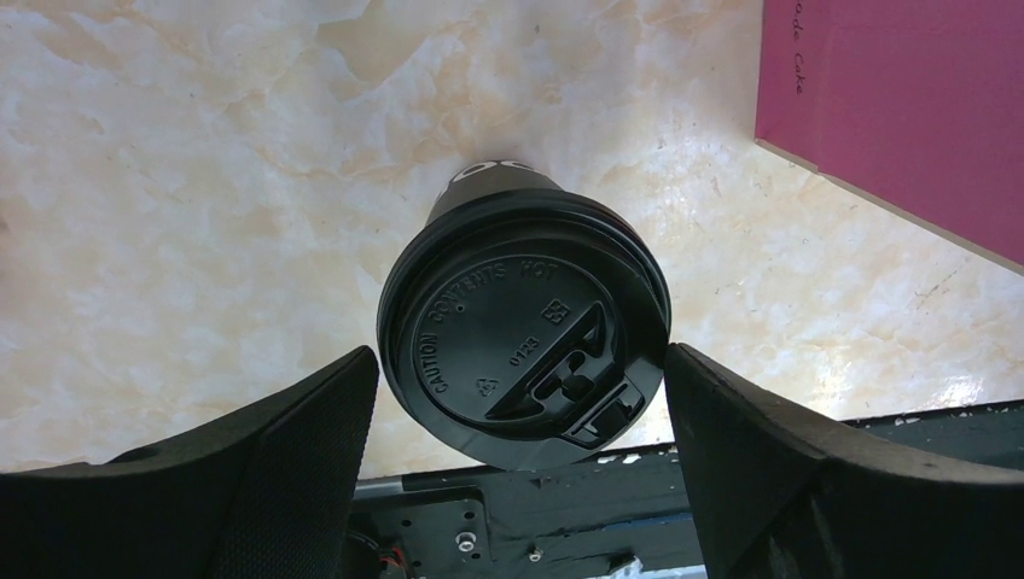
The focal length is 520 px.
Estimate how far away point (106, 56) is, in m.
0.206
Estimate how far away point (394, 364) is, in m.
0.135
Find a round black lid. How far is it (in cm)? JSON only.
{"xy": [524, 320], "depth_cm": 13.1}
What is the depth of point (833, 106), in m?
0.189
